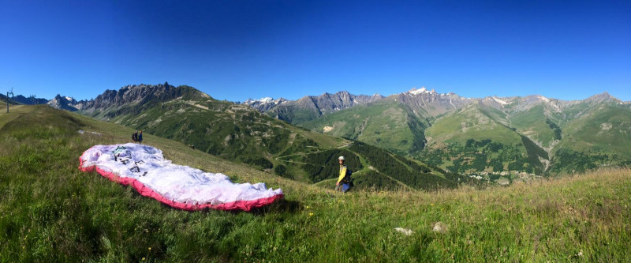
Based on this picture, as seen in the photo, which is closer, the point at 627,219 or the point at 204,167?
the point at 627,219

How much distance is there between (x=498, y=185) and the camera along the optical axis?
611 inches

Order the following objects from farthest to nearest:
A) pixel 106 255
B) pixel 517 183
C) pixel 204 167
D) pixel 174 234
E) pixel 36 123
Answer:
pixel 36 123
pixel 204 167
pixel 517 183
pixel 174 234
pixel 106 255

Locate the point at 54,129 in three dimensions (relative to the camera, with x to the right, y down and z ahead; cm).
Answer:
(-2251, -20, 2144)

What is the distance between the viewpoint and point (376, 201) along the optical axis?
10258mm

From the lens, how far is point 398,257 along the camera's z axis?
486 centimetres

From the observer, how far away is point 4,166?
884cm

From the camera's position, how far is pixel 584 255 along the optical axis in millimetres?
4531

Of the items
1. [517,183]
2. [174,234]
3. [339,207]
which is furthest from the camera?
[517,183]

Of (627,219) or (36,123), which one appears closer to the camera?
(627,219)

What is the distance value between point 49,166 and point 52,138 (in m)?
10.1

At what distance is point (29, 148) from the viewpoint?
12.4 m

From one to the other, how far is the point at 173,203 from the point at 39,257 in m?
3.40

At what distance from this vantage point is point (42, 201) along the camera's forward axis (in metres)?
5.96

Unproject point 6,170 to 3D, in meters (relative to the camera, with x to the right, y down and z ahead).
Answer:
(-10.40, 1.33, 8.36)

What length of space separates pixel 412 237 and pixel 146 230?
19.2 feet

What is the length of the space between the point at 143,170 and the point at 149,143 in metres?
36.3

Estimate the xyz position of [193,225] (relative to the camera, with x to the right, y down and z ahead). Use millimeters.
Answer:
(-2901, 2234, 5910)

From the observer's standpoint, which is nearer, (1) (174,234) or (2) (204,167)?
(1) (174,234)

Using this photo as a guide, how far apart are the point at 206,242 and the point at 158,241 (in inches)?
35.2

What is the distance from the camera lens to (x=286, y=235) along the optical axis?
5898 millimetres

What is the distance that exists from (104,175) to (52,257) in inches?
260

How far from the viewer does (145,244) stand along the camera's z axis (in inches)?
188
